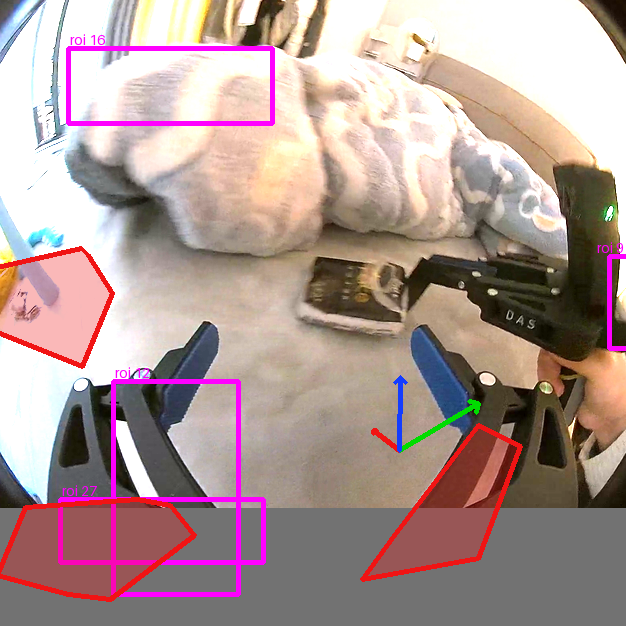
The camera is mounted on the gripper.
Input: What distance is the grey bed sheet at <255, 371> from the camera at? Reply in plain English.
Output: Along the camera's viewing axis, the grey bed sheet at <255, 371> is 13 cm out.
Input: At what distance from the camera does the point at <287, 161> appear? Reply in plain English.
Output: The z-distance from the camera to the point at <287, 161> is 13 cm.
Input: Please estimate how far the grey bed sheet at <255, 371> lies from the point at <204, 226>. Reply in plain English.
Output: Taking depth into account, the grey bed sheet at <255, 371> and the point at <204, 226> are 9 cm apart.
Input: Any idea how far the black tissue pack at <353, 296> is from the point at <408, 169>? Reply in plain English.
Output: The black tissue pack at <353, 296> and the point at <408, 169> sit about 14 cm from each other.
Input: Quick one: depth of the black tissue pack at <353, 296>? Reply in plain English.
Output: The camera depth at the black tissue pack at <353, 296> is 16 cm.
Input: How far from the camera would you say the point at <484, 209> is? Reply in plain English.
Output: Looking through the camera, the point at <484, 209> is about 32 cm away.
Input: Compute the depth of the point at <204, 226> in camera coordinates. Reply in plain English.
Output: The point at <204, 226> appears at a camera distance of 12 cm.
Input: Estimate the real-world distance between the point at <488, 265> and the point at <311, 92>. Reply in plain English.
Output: The vector from the point at <488, 265> to the point at <311, 92> has a length of 20 cm.
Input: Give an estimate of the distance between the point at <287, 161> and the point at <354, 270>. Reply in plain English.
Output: The point at <287, 161> and the point at <354, 270> sit about 9 cm from each other.
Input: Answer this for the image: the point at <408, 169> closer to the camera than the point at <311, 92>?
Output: no
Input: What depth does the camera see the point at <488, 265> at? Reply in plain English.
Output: The camera sees the point at <488, 265> at a depth of 16 cm.
